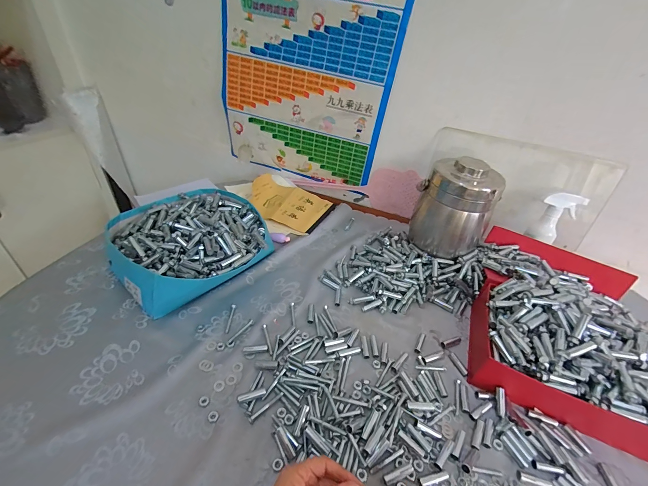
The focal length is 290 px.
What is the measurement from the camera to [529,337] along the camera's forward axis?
454 millimetres

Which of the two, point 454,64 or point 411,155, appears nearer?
point 454,64

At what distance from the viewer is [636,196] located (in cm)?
65.8

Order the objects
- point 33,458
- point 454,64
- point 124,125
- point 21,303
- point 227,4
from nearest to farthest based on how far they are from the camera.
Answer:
1. point 33,458
2. point 21,303
3. point 454,64
4. point 227,4
5. point 124,125

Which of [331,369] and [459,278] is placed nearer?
[331,369]

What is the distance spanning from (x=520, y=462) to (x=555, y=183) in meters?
0.61

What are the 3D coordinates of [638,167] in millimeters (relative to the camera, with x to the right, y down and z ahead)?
(678, -162, 631)

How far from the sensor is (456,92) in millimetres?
668

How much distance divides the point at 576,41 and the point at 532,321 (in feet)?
1.79

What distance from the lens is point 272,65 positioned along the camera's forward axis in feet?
2.52

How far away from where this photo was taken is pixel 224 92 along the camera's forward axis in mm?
850

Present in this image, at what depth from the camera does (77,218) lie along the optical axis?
114.2cm

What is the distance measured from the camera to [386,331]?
54.4 cm

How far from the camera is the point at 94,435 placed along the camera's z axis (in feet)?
1.22

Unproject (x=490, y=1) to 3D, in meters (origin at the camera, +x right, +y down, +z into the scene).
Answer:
(0.321, -0.465, 0.565)

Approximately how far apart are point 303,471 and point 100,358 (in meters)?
0.35

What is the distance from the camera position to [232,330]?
0.51 meters

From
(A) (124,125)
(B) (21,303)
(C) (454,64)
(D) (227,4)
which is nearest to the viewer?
(B) (21,303)

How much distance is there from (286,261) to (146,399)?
349 mm

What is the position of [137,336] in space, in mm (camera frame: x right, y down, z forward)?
(-308, 154, 483)

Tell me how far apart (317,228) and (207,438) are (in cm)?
50.2

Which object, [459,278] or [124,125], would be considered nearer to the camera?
[459,278]

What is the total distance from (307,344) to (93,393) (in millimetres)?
311
